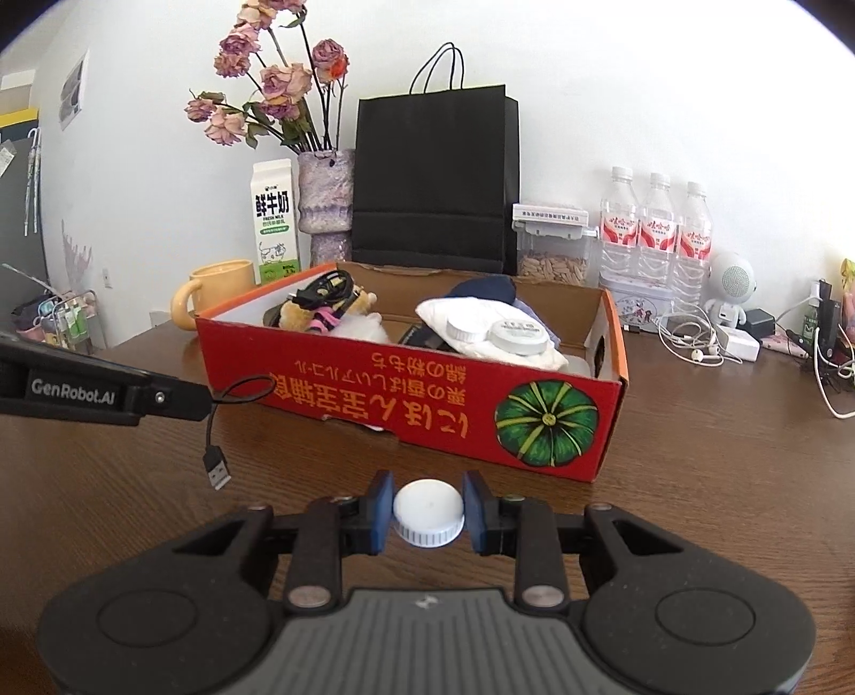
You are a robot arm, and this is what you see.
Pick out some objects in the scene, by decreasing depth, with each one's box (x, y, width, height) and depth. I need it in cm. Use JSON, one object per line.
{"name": "black paper bag", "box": [352, 86, 167, 188], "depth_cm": 52.6}
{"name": "pink dried flower", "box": [184, 98, 32, 24], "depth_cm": 52.5}
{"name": "clear plastic container", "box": [518, 225, 79, 60], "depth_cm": 50.8}
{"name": "plastic water bottle", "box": [600, 166, 39, 109], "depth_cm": 50.5}
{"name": "pink dried flower", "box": [205, 107, 41, 39], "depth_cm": 48.8}
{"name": "plastic water bottle", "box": [638, 173, 39, 111], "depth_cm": 48.6}
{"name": "plastic water bottle", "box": [670, 182, 42, 130], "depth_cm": 48.4}
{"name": "yellow mug", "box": [170, 260, 85, 71], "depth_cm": 45.0}
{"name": "pink dried flower", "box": [312, 39, 37, 45], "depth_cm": 42.0}
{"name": "white power adapter", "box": [714, 325, 46, 37], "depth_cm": 40.5}
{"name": "red cardboard box", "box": [197, 263, 431, 219], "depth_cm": 21.2}

